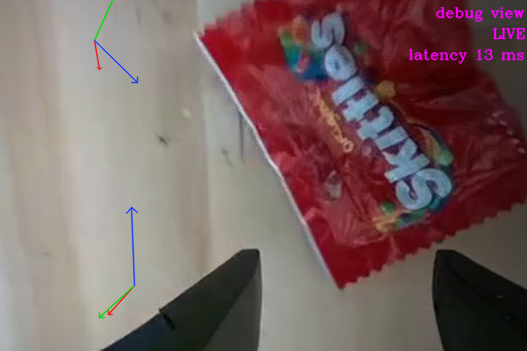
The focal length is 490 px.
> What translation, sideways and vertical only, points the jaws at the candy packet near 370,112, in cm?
0.4 cm to the right, then 3.1 cm up
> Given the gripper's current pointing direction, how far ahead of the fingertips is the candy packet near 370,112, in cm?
3.3 cm
